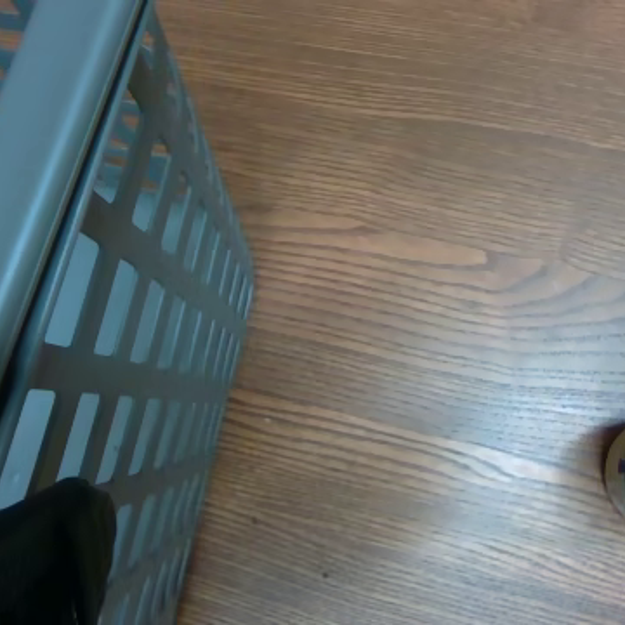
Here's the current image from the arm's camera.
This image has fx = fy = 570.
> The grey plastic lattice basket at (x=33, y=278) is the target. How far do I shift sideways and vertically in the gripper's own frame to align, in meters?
Shift 0.050 meters to the left and 0.040 meters up.
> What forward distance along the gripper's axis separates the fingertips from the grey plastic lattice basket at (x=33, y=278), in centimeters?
Close to 0.8 centimeters.
